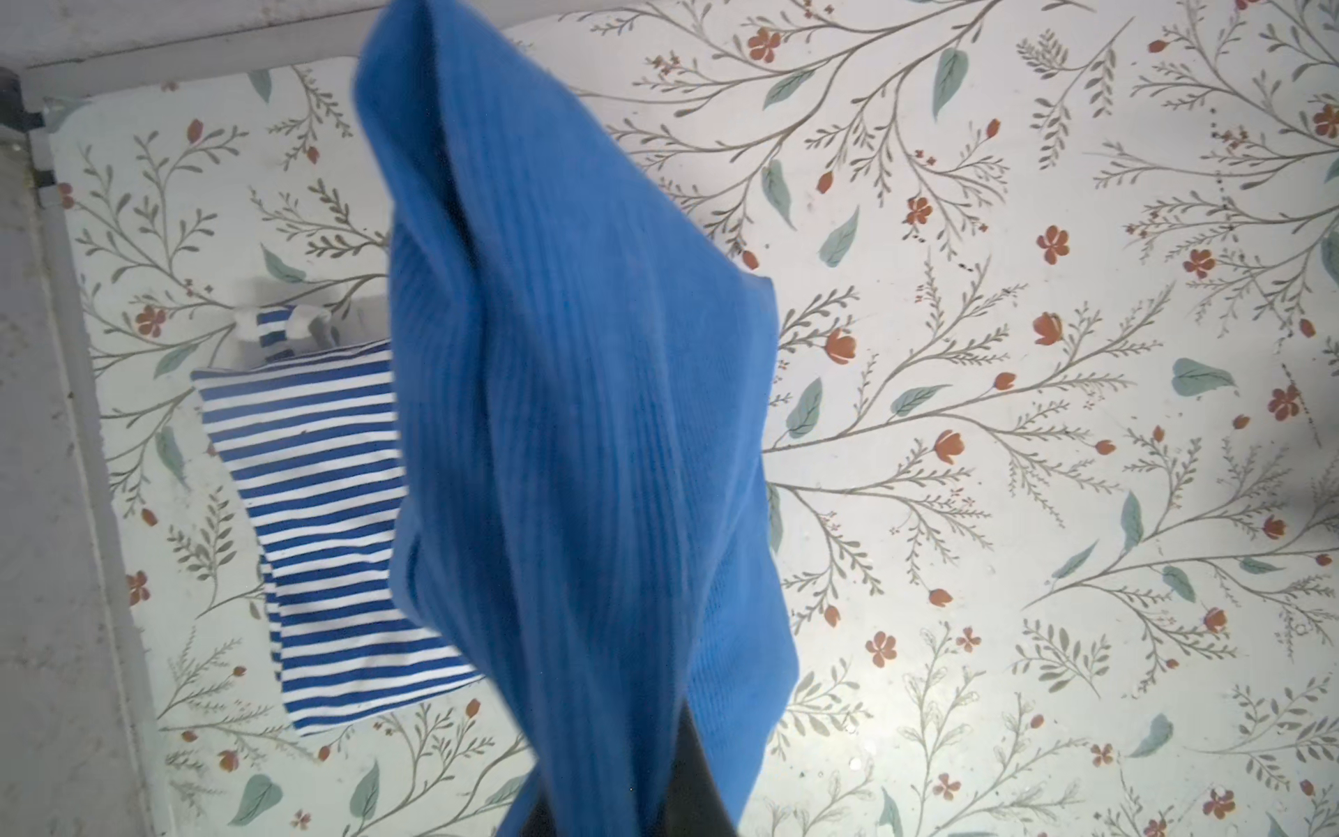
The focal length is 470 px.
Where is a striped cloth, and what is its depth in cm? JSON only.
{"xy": [300, 420], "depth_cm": 21.5}
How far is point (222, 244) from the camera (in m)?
0.243
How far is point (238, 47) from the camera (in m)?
0.244
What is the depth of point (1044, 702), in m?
0.248
